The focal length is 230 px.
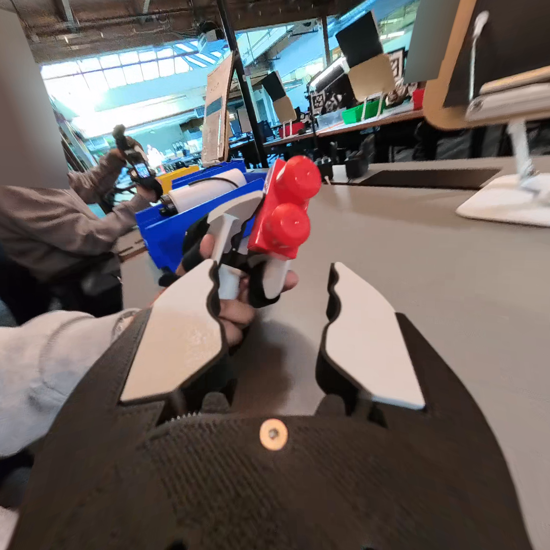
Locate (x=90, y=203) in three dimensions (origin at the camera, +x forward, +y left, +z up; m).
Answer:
(0.944, 0.754, 0.294)

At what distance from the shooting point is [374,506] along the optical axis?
41 mm

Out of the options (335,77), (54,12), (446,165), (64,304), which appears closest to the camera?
(446,165)

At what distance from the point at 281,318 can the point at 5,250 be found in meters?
0.958

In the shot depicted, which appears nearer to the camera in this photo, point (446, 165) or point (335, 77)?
point (446, 165)

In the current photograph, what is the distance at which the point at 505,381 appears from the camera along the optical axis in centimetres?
15.9

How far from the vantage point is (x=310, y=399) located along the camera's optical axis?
0.611ft

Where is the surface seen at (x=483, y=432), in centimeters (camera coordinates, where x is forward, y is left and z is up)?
(5.5, -5.0, -3.8)

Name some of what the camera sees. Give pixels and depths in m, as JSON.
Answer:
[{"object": "blue bin", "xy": [178, 223], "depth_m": 0.408}, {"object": "grey table", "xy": [416, 267], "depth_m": 0.278}]

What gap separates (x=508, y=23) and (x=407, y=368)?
38.7 cm

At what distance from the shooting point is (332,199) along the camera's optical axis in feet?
1.811

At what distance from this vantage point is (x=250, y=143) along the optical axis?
13.274ft

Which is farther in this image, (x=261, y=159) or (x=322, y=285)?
(x=261, y=159)

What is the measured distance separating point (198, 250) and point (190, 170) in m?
1.327

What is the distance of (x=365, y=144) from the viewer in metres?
0.589

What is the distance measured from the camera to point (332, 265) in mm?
124

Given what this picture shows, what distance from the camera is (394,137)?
1.706 meters

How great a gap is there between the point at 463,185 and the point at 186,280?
523 mm
